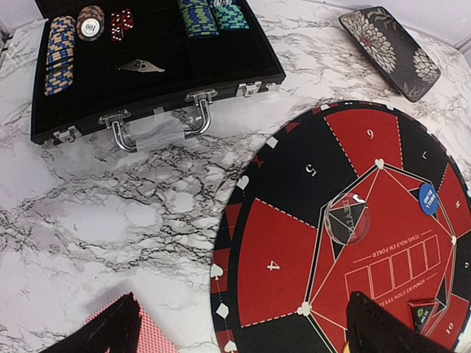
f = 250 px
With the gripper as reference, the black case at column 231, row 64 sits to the left.
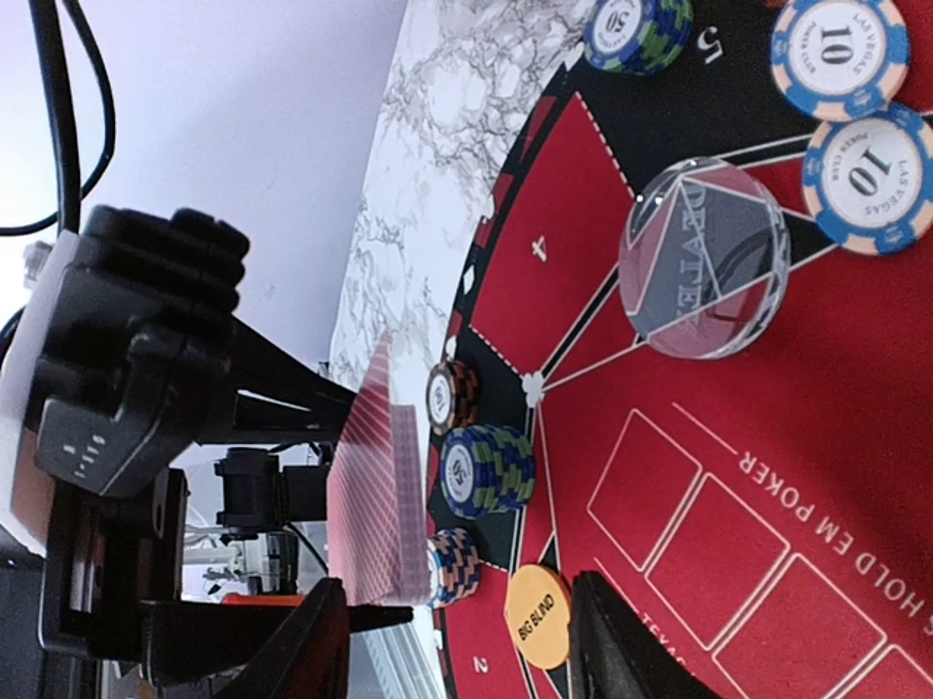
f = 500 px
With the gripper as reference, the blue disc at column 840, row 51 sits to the right.
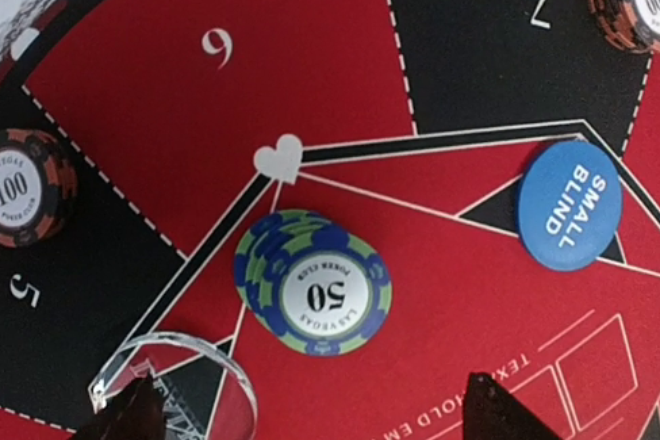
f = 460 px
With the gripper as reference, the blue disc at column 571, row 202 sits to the right.
